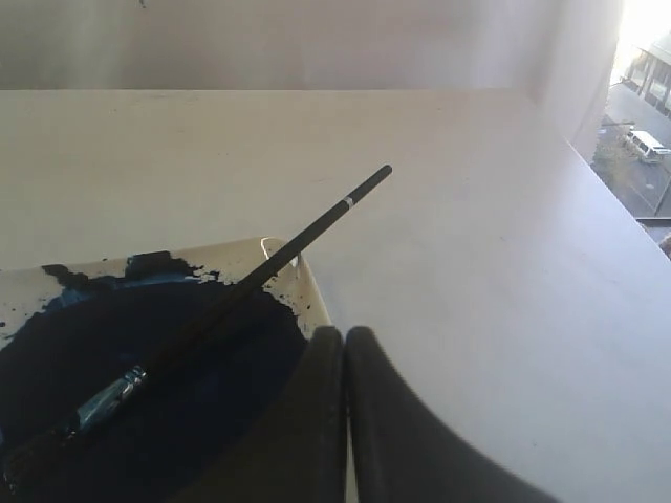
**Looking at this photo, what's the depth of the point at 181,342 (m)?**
approx. 0.319 m

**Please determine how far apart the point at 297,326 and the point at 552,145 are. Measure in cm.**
approx. 39.3 cm

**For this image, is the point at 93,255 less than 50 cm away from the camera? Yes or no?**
yes

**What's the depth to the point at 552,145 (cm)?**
approx. 58.0 cm

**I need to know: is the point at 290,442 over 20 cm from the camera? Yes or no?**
no

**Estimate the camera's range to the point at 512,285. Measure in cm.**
approx. 38.1 cm

